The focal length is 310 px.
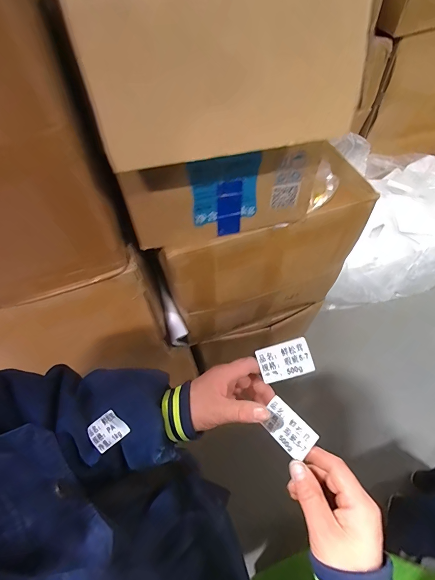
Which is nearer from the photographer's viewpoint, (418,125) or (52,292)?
(52,292)

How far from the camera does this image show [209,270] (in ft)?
2.210

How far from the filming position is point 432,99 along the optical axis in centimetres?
139.7

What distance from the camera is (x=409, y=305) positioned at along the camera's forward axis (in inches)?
68.26

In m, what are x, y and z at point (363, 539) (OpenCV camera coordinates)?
(0.122, 0.210, 0.260)

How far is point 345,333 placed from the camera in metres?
1.638

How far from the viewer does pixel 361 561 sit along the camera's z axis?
25.4 cm

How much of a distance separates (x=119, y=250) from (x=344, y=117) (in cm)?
45.6

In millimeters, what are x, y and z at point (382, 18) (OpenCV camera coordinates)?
(561, -924, 1056)

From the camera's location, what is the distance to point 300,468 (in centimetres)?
30.2

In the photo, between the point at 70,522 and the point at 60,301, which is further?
the point at 60,301

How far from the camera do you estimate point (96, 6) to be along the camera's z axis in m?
0.319

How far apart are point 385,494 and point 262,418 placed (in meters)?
1.179

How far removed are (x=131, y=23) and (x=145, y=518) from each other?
550mm

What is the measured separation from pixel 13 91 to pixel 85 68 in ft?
0.261

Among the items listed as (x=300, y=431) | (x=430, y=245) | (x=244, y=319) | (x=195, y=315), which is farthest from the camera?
(x=430, y=245)

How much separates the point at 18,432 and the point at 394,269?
59.93 inches

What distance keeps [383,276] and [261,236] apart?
0.995 metres

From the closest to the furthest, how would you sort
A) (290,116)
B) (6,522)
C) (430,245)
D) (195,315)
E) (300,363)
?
(6,522)
(300,363)
(290,116)
(195,315)
(430,245)

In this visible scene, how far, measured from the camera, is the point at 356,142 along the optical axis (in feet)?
4.077

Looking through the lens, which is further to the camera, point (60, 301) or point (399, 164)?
point (399, 164)

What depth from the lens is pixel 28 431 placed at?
0.238m

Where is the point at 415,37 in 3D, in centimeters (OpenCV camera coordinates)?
(71.7, -91.7, 112.5)
